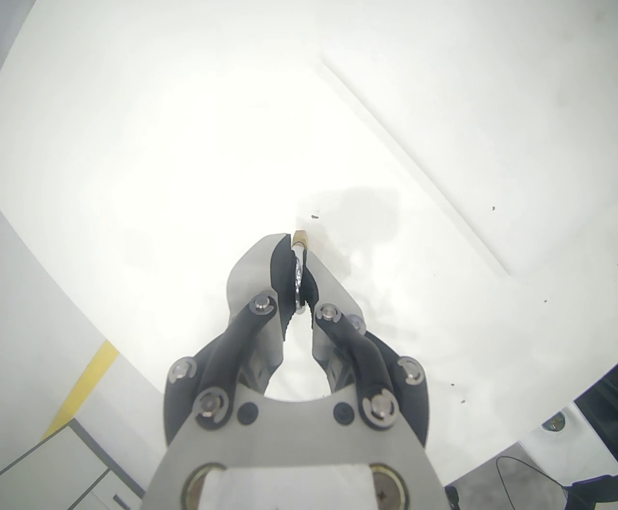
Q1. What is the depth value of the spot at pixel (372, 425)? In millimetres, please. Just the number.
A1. 56

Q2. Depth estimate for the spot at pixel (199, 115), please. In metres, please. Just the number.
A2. 0.177

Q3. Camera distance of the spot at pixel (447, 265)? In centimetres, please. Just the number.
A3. 16.1

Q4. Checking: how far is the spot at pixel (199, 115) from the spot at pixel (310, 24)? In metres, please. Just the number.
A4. 0.103

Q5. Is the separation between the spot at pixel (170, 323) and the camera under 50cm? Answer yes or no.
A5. Yes.

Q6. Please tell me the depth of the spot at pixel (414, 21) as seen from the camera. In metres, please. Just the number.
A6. 0.137

